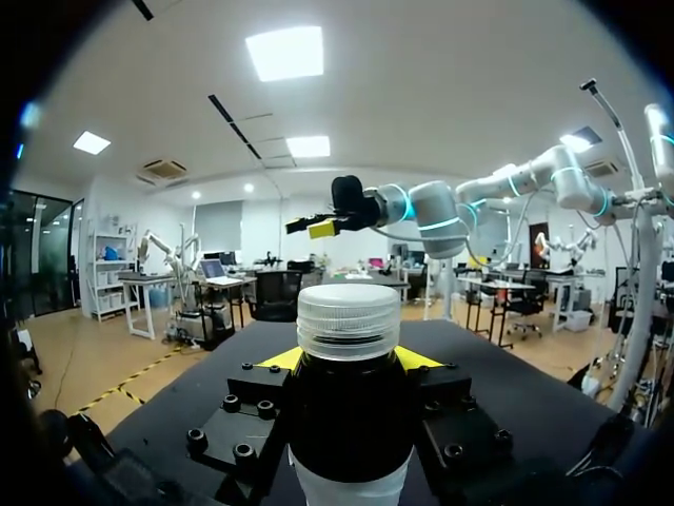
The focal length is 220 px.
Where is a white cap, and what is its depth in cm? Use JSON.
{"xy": [348, 322], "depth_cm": 8.2}
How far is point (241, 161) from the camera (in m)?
2.371
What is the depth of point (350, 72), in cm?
116.0
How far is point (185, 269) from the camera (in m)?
1.889
